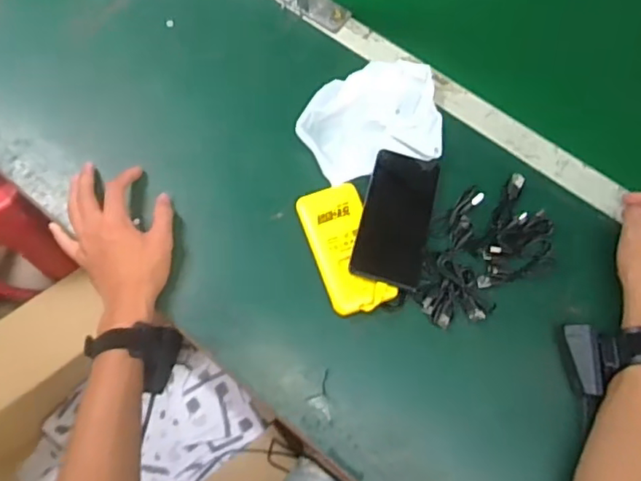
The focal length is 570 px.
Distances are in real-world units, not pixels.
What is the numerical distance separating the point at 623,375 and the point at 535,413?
86 millimetres

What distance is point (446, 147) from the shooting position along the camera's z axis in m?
0.641

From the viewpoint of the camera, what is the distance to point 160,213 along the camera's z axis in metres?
0.610

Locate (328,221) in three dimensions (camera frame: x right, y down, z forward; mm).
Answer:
(8, -20, 610)

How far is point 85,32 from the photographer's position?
717 mm

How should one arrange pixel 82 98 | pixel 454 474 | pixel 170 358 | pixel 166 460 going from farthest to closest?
pixel 166 460 > pixel 82 98 > pixel 170 358 > pixel 454 474

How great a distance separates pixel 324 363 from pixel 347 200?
175mm

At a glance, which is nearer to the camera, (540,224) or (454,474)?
(454,474)

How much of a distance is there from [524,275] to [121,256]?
0.408m

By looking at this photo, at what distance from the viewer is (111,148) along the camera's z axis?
2.172ft

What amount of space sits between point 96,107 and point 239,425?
706mm

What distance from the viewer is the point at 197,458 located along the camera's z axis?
1124 millimetres

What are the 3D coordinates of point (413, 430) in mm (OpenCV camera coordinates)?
(90, 184, 552)

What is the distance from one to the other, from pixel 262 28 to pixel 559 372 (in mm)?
523

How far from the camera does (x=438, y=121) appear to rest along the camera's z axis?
2.148 ft

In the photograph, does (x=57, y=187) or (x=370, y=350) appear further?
(x=57, y=187)

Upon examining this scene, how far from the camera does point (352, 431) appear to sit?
1.806 feet

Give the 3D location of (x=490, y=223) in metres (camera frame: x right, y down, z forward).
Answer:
(0.180, -0.018, 0.605)

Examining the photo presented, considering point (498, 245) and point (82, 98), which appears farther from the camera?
point (82, 98)

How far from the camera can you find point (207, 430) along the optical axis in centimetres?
113.9

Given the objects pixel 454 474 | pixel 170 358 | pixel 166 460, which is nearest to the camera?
pixel 454 474

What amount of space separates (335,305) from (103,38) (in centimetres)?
45.0

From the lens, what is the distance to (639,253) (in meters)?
0.541
